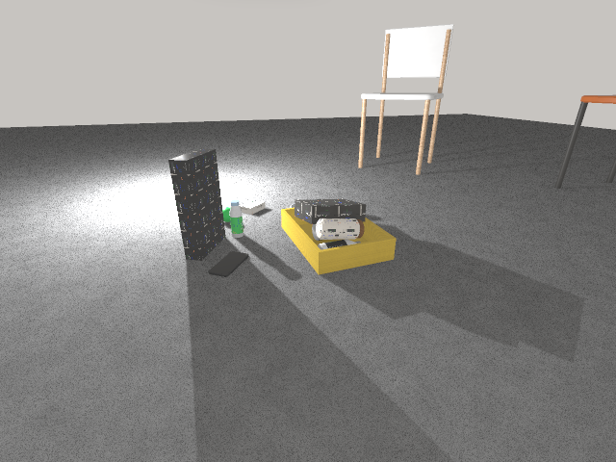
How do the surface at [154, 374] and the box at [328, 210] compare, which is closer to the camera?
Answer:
The surface at [154, 374]
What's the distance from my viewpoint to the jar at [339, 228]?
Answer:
100.3 cm
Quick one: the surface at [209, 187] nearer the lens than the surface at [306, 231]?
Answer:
Yes
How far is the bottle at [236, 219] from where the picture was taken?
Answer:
117.0 cm
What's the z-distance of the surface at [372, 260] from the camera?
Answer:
101.6 cm
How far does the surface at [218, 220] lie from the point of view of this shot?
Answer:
113.7 cm
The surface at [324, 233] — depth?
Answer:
98.8 cm
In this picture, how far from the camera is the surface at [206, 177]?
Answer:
102.8 cm
